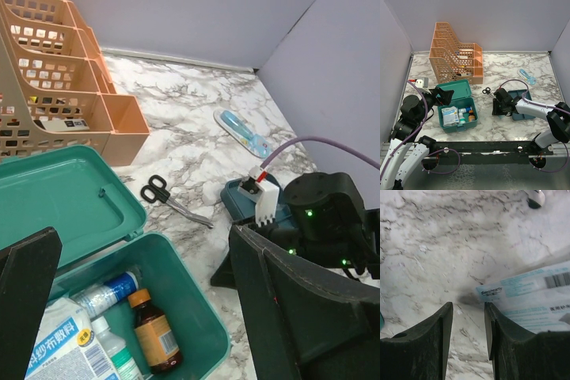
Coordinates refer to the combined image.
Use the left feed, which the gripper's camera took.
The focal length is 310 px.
(1) Ignoring left-right and up-down, how far ahead of the fingers along the approach axis is the blue-labelled tube at <104, 291>? A rough figure will do.
Solution: The approach-axis offset between the TCP and the blue-labelled tube at <104, 291> is 8 cm.
(2) The blue-labelled tube at <104, 291>: left or right of the hand?
Solution: To center on the blue-labelled tube at <104, 291>, the arm must translate left.
(3) how far the brown bottle at <154, 333> from gripper fingers
A rough figure will do.
Solution: The brown bottle at <154, 333> lies roughly 28 cm from the fingertips.
